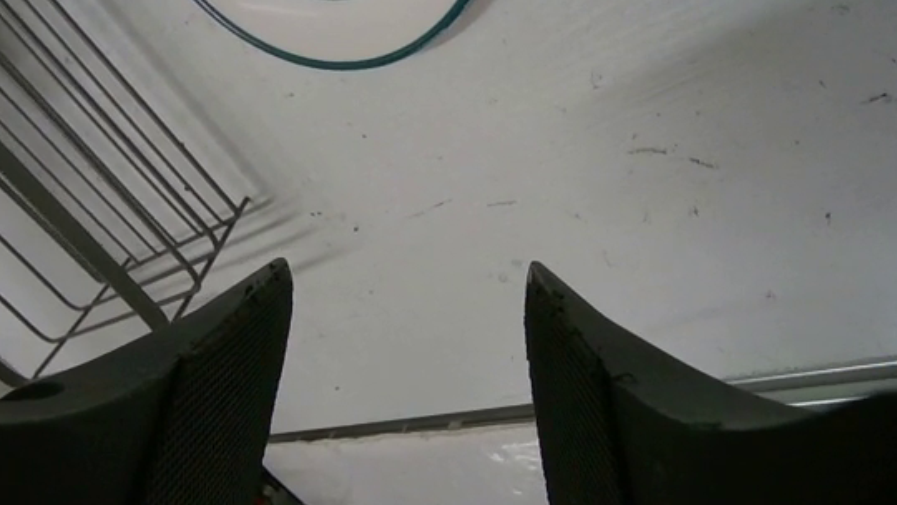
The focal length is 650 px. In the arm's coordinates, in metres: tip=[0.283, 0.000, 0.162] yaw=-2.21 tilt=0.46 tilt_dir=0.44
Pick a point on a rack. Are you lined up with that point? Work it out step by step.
Rack: at (110, 213)
Going straight down, the gripper lands at: (574, 25)
Gap right in the image ≈ -0.329 m
Gap up in the image ≈ -0.208 m
Image right, in the arm's axes = (cos(yaw), sin(yaw)) = (cos(-2.21), sin(-2.21)) = (-0.597, -0.803)
Image up, in the arm's axes = (-sin(yaw), cos(yaw)) = (0.803, -0.597)
Move = gap right * image right + gap up * image up = -0.329 * (-0.597, -0.803) + (-0.208) * (0.803, -0.597) = (0.029, 0.388) m
Target = tip + move = (0.283, 0.000) + (0.029, 0.388) = (0.312, 0.388) m
Length of the move = sqrt(0.029^2 + 0.388^2) = 0.389 m
Lined up (within 0.02 m)? 0.389 >= 0.02, so no
